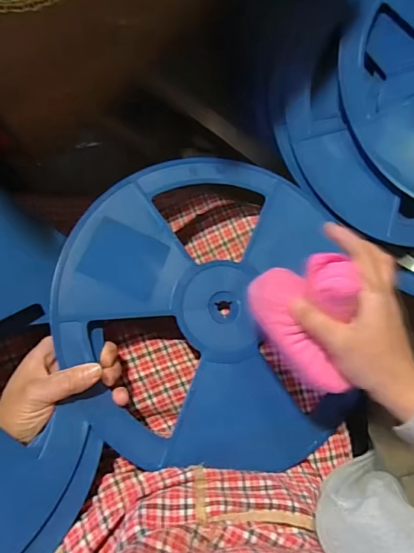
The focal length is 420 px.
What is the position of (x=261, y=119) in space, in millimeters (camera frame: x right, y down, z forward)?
(65, -185, 492)

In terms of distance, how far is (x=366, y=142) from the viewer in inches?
18.70

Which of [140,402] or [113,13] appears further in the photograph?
[113,13]

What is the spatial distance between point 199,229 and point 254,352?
0.170m

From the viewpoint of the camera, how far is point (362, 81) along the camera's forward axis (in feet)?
1.573

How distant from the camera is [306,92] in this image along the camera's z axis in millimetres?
471

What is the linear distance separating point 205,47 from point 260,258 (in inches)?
11.58

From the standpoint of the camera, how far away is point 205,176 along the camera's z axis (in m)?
0.456

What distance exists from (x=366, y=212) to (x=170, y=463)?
0.343 metres

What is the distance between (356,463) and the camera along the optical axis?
407 millimetres

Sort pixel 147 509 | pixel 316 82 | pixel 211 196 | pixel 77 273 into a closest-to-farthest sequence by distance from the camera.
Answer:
pixel 147 509 < pixel 77 273 < pixel 316 82 < pixel 211 196

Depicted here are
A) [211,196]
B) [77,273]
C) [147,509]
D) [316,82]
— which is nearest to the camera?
[147,509]

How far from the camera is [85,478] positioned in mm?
345

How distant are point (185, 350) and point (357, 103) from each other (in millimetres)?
339

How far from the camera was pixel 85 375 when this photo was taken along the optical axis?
1.135ft

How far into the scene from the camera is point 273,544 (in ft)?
0.937

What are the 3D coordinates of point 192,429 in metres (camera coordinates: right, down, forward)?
(-0.013, 0.141, 0.385)

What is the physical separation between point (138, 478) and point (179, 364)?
0.113m

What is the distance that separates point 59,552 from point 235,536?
0.135 meters

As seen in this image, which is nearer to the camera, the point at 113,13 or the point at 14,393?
the point at 14,393

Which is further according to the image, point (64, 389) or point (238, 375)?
point (238, 375)

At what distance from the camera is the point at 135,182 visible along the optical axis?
424mm

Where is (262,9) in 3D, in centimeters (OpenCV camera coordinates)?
(6.8, -32.7, 51.1)
